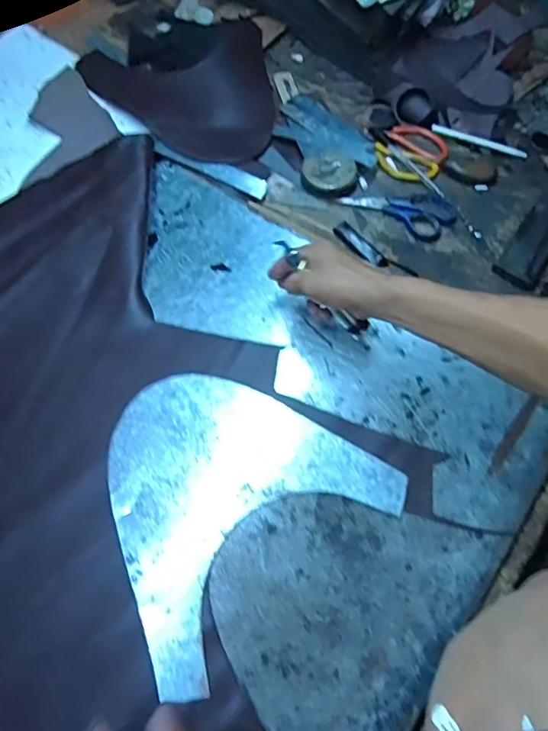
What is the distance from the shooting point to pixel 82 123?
0.739 meters

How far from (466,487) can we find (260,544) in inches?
8.62

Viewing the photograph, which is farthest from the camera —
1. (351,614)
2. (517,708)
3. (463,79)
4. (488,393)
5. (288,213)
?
(463,79)

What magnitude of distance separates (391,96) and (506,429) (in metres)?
0.513

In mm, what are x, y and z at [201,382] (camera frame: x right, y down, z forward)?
(-84, 20, 595)

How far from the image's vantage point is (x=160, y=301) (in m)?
0.642

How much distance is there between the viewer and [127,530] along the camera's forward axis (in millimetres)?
529

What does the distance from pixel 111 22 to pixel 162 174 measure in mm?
360

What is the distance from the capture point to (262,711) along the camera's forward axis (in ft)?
1.526

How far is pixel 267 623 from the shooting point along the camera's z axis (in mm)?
493

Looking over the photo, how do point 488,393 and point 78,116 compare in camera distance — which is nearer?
point 488,393

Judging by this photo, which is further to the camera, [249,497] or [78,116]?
[78,116]

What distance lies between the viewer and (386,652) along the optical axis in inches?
18.81

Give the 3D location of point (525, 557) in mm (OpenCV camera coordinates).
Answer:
(244, 187, 502)

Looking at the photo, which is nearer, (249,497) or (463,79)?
(249,497)

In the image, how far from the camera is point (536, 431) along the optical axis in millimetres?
539

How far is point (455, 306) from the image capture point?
43.9 centimetres

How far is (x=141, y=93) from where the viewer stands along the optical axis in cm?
72.9

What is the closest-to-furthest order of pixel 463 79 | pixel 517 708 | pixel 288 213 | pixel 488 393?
1. pixel 517 708
2. pixel 488 393
3. pixel 288 213
4. pixel 463 79

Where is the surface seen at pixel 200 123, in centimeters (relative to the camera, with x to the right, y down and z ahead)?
(-10.7, -34.9, 74.7)

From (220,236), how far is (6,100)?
15.65 inches

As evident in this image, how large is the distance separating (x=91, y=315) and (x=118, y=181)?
0.603 feet

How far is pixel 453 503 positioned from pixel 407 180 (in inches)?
17.91
